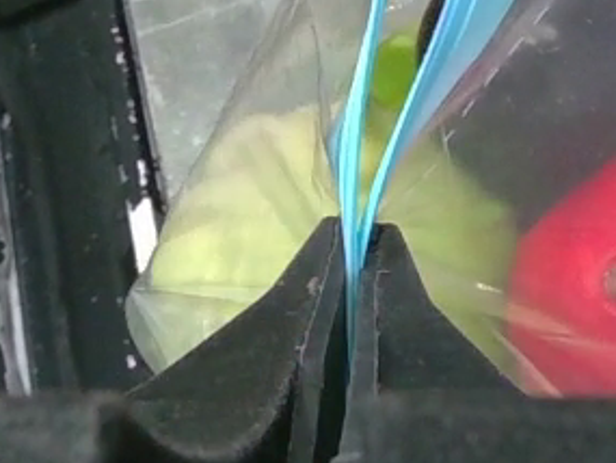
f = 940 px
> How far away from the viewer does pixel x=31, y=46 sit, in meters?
The camera is 0.419m from pixel x=31, y=46.
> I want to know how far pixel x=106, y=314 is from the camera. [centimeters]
It's 37.6cm away.
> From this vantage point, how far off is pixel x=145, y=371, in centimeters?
Close to 36.6cm.
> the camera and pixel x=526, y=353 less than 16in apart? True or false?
true
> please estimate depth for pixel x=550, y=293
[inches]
8.0in from the camera.
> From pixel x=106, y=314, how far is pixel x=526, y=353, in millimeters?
approx 215mm
